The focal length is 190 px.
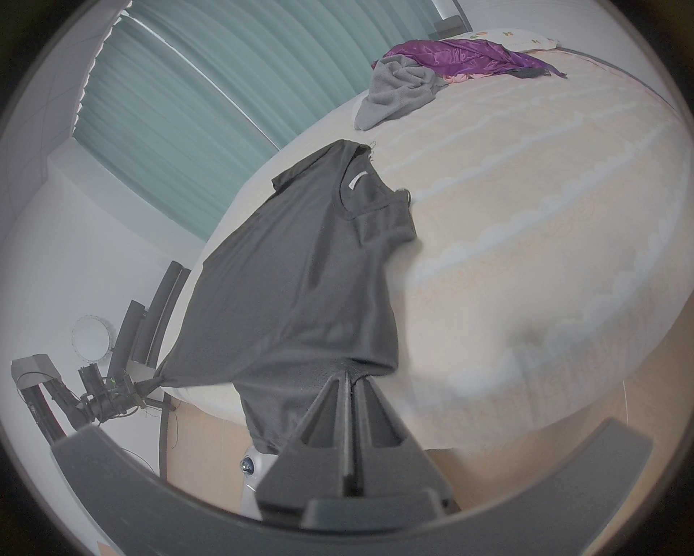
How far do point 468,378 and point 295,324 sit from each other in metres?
0.130

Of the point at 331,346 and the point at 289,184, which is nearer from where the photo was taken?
the point at 331,346

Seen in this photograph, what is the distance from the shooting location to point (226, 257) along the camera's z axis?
1.328ft

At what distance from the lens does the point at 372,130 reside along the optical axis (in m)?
0.320

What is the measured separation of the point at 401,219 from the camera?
143mm

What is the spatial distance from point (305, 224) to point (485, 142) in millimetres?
237

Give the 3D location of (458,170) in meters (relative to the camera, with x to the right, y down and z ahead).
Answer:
(0.108, -0.105, 0.150)

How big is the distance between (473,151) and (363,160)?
0.522 ft

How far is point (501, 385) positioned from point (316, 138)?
2.595ft

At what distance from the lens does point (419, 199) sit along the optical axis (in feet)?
0.527

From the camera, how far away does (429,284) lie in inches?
4.68

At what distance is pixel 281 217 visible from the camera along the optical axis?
1.016ft

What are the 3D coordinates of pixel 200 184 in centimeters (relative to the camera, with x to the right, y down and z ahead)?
(-153.4, -98.2, 151.6)

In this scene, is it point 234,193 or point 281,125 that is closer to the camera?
point 281,125

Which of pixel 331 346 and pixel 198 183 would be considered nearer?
pixel 331 346

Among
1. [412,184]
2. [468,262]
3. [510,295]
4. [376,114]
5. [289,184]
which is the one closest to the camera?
[510,295]

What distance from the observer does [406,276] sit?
131mm

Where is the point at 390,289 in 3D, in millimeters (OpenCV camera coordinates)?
(31, 8, 131)

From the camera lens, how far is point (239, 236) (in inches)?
16.57

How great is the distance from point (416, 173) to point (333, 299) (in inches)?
6.34

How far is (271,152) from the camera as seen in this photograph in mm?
1387

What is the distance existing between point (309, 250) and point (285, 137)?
1649mm

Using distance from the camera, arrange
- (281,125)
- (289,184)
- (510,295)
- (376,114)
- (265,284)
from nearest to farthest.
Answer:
(510,295) < (265,284) < (376,114) < (289,184) < (281,125)
